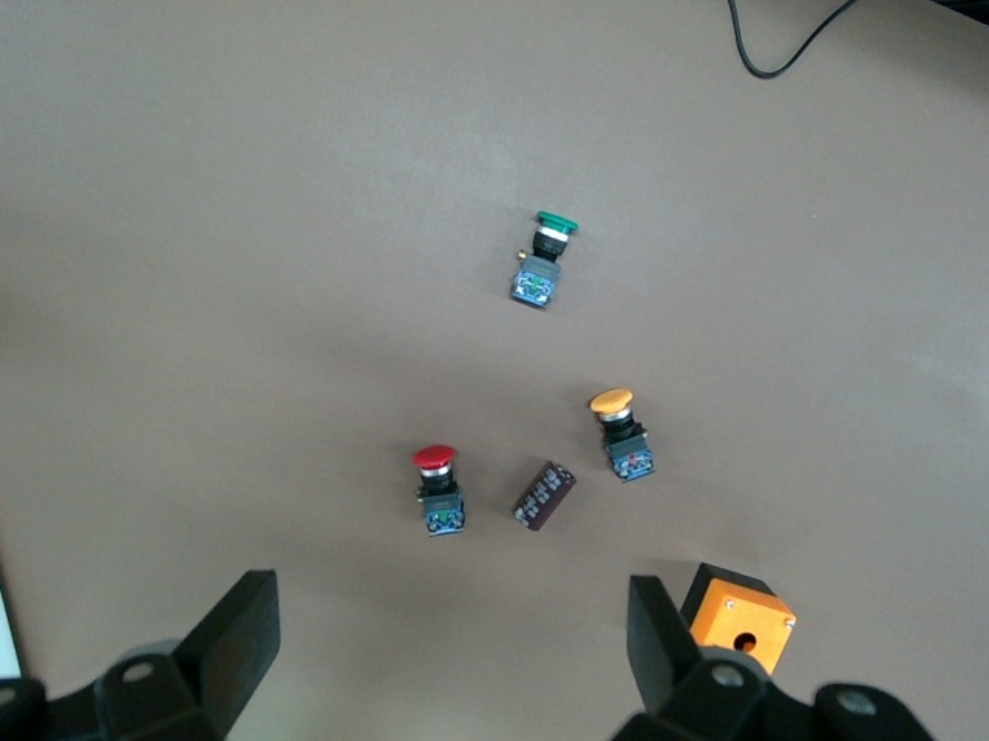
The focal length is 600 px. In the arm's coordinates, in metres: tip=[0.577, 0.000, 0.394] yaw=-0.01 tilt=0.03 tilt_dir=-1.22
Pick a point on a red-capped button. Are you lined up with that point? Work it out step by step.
Red-capped button: at (435, 456)
Where the gripper would land: (477, 375)
Error right in the image ≈ -0.039 m
Error up in the image ≈ -0.070 m
Image right, in the arm's axes = (cos(yaw), sin(yaw)) = (cos(-0.01), sin(-0.01)) = (1.000, -0.010)
Image up, in the arm's axes = (-sin(yaw), cos(yaw)) = (0.010, 1.000)
Move = error right × image right + error up × image up = -0.039 × (1.000, -0.010) + (-0.070) × (0.010, 1.000) = (-0.040, -0.070) m
New position = tip + move = (0.577, 0.000) + (-0.040, -0.070) = (0.537, -0.070) m
Distance to move = √((-0.040)² + (-0.070)²) = 0.081 m
Lined up (within 0.02 m)? 0.081 ≥ 0.02, so no
